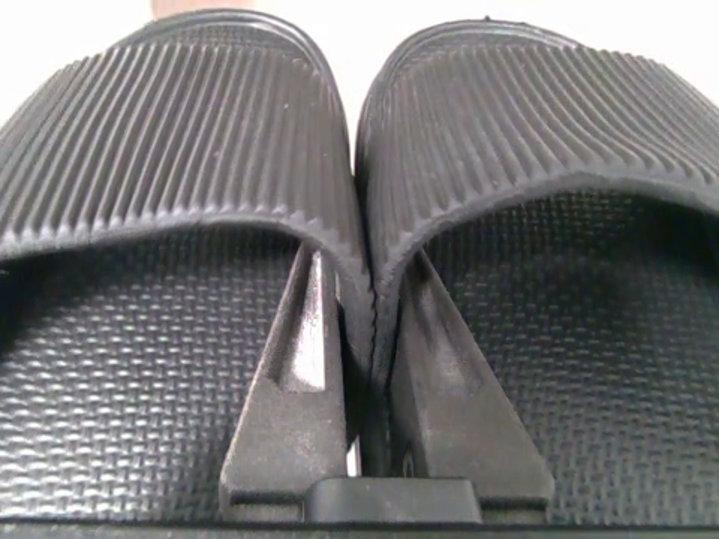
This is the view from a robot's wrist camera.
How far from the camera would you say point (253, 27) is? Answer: It's 15.4 cm away.
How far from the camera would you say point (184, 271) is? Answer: It's 11.4 cm away.
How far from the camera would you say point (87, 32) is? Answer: It's 27.5 cm away.
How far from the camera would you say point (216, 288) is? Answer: It's 11.3 cm away.
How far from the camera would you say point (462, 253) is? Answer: It's 12.0 cm away.
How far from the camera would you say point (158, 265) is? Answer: It's 11.3 cm away.
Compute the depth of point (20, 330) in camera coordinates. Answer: It's about 10.0 cm away.
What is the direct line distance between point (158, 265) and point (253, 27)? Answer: Close to 8.8 cm.
